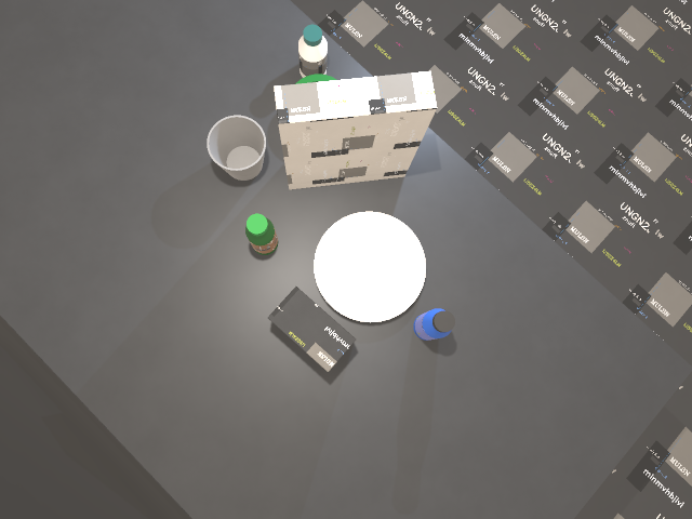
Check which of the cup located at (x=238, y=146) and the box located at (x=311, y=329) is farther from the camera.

The more distant is the cup.

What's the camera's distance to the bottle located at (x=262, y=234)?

Its depth is about 778mm.

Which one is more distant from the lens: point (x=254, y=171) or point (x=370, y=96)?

Point (x=254, y=171).

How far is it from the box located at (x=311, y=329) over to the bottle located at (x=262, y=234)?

It comes to 158mm.

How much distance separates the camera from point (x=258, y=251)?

Depth: 865mm.

